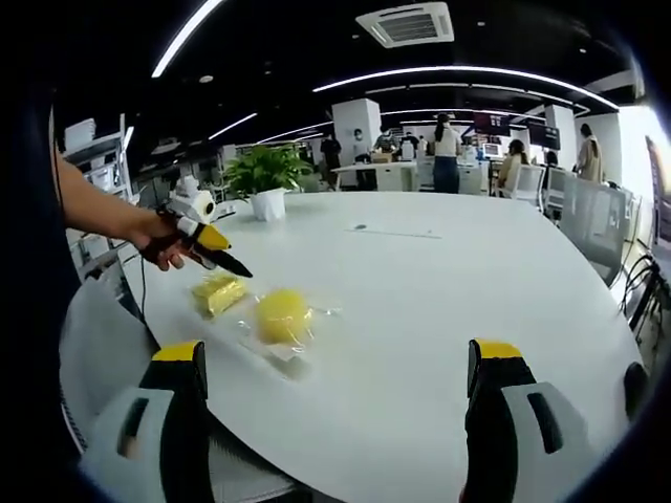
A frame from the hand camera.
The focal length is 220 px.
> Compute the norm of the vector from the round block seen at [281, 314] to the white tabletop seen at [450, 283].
280 millimeters
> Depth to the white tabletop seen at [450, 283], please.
346 millimeters
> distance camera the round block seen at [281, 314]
277 millimeters
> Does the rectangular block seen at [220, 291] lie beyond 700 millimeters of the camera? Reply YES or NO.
NO
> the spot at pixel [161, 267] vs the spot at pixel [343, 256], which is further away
the spot at pixel [343, 256]
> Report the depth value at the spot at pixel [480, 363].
71 millimeters
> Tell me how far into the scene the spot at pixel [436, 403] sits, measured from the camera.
164 millimeters
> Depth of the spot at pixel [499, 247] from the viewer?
422 millimeters
